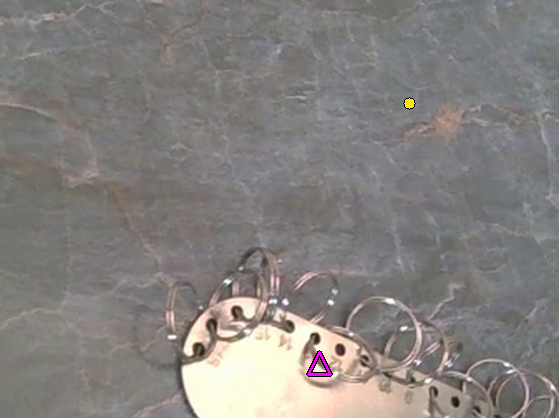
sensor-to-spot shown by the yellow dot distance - 274 millimeters
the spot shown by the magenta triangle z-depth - 207 millimeters
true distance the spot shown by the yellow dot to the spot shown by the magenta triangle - 120 millimeters
